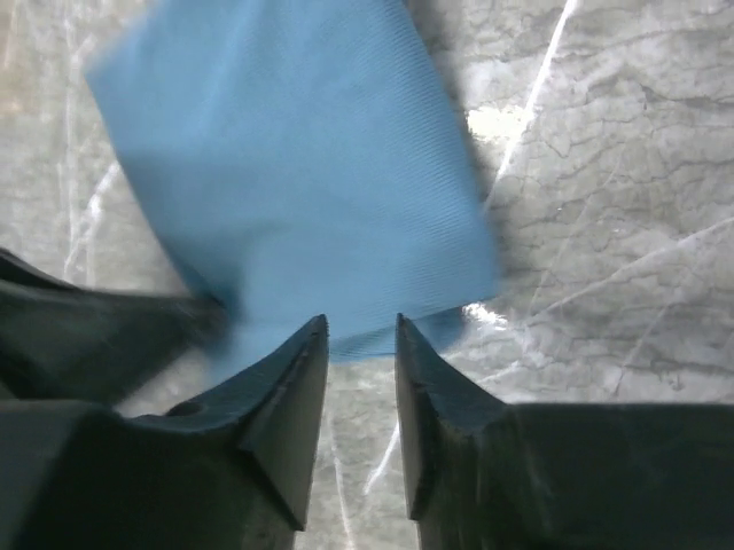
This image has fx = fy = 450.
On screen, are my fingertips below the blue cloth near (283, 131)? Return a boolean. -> true
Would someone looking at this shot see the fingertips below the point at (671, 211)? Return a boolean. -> true
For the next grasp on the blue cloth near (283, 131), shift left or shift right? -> left
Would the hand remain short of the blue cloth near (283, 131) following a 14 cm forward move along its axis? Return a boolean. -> false
